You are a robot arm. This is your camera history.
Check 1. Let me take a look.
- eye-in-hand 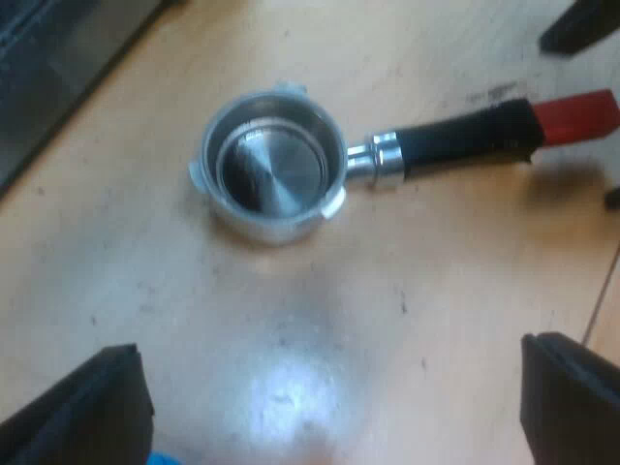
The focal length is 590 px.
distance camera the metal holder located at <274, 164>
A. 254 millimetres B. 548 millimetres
A
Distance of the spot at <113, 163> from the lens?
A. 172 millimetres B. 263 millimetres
B
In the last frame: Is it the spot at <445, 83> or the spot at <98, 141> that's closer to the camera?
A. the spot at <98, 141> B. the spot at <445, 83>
A
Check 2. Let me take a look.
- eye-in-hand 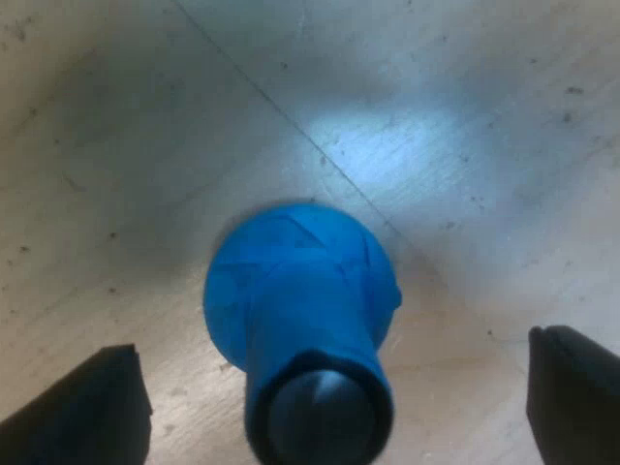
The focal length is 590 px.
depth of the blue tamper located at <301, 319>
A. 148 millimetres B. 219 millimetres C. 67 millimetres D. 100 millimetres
D
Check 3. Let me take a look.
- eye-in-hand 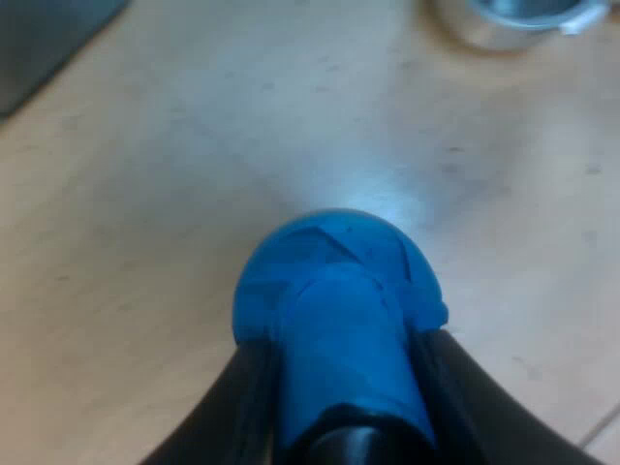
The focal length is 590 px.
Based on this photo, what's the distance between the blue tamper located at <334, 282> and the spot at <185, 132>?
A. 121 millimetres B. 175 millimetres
A
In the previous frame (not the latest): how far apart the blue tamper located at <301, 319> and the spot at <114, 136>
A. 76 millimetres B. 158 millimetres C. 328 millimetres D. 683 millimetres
A
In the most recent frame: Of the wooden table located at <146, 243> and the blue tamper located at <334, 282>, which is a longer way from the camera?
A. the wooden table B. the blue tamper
A
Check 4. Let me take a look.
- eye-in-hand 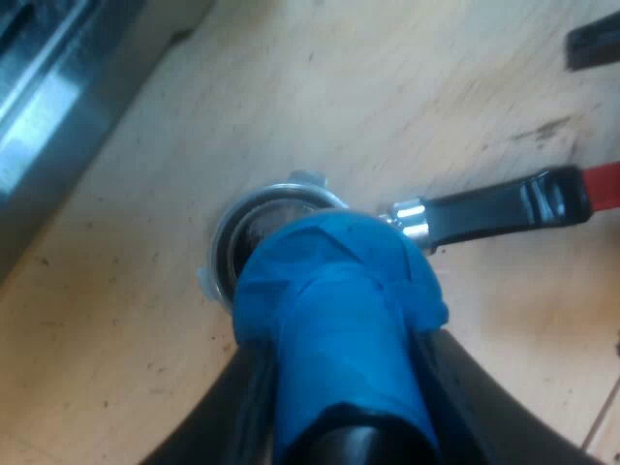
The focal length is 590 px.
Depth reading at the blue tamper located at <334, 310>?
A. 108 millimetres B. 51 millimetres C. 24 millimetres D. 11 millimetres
A
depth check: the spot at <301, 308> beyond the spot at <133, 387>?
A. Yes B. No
B
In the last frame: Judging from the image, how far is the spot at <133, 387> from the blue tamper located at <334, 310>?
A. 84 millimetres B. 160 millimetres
B
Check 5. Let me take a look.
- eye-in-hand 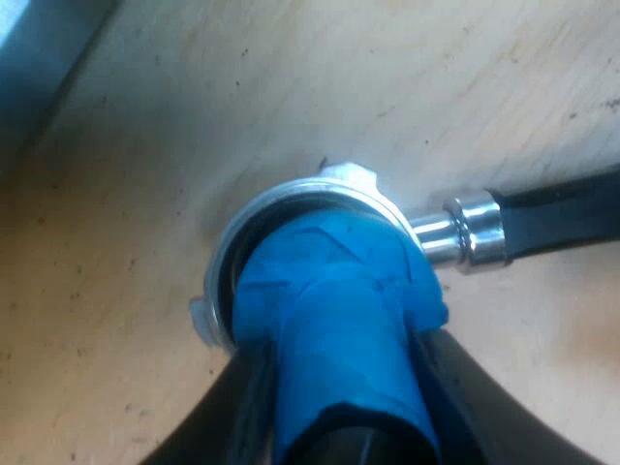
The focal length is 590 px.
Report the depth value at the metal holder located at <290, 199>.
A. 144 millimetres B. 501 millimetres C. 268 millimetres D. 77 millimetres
A
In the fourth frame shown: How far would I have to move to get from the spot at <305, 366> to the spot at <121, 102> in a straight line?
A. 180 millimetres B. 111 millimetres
A
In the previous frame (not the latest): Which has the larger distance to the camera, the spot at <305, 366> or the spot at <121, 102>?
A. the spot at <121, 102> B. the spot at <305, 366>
A
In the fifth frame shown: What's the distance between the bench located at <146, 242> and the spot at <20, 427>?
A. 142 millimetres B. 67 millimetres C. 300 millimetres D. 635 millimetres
B
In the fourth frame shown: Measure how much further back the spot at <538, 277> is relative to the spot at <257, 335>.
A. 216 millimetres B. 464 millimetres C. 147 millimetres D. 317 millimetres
C
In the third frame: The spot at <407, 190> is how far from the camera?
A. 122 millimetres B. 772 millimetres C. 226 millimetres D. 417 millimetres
C
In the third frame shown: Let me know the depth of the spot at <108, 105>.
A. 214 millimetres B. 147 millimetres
A
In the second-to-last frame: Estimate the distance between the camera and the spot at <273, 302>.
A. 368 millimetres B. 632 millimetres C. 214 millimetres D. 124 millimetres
D
